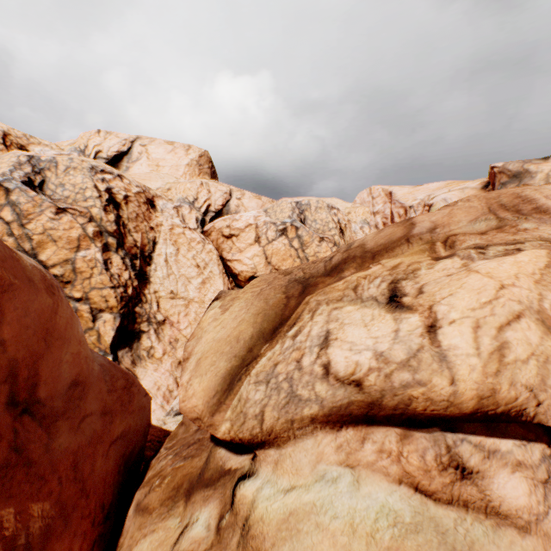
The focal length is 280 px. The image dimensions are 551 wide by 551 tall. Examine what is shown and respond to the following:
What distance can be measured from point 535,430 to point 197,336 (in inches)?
247

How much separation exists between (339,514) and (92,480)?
5.24 metres

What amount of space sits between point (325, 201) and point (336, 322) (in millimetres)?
38091

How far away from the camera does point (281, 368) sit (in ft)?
16.7

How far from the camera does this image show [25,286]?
499cm

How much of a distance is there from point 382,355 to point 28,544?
5.91 metres

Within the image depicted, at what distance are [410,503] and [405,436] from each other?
2.80ft

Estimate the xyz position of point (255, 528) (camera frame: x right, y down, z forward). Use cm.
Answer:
(-33, 407, 443)

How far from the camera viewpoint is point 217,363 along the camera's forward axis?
5695 millimetres

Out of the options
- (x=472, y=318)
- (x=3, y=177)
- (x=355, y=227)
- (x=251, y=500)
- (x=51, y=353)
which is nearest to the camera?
(x=472, y=318)

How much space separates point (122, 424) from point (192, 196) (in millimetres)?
32583

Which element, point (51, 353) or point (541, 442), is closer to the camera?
point (541, 442)

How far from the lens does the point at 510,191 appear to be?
325 inches

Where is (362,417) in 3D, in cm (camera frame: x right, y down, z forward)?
(141, 228, 444)

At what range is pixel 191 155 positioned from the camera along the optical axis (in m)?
63.5

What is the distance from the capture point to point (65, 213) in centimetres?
2206

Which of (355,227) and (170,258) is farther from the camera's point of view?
(355,227)

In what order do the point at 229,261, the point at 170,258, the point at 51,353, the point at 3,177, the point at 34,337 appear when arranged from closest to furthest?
the point at 34,337, the point at 51,353, the point at 3,177, the point at 170,258, the point at 229,261

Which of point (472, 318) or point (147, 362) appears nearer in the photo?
point (472, 318)

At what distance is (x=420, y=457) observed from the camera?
403 cm

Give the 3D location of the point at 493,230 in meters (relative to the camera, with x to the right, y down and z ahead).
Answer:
(5.48, -1.13, 6.92)

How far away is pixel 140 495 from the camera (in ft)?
21.2

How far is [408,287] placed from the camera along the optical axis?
5.86 meters
